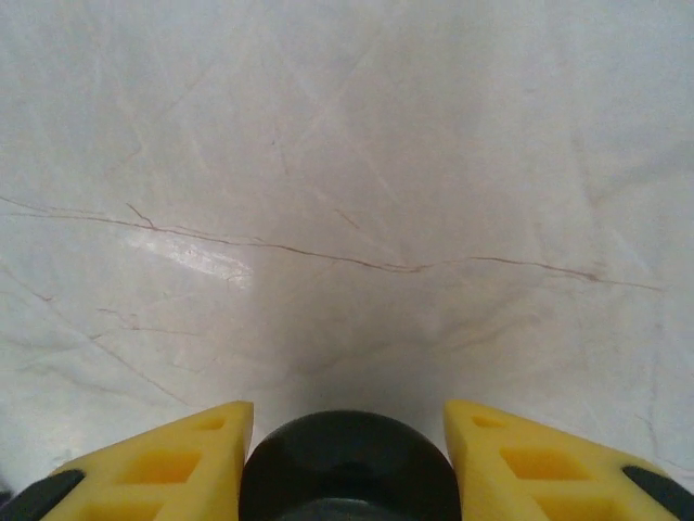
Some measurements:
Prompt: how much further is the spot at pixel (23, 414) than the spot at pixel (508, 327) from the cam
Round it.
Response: about 3cm

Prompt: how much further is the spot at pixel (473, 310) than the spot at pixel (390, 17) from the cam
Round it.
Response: about 2cm

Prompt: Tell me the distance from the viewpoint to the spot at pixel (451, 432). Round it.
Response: about 9cm

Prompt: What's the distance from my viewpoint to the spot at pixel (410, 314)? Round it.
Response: about 10cm

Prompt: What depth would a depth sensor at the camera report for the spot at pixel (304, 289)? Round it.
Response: about 10cm

